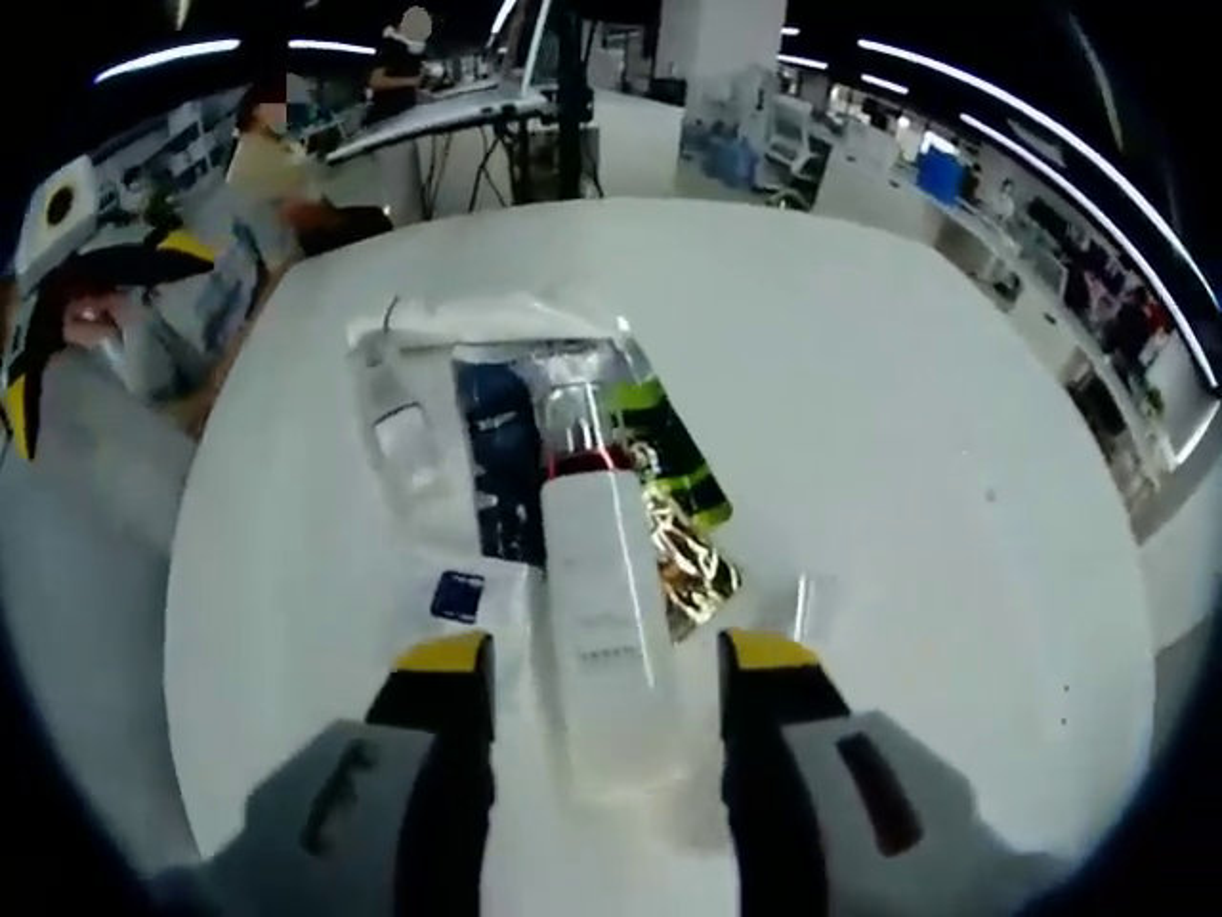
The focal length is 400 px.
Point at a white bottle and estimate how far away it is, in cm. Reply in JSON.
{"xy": [617, 688], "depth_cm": 10.8}
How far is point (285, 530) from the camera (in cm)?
16.5
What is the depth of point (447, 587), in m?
0.157
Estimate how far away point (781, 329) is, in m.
0.283
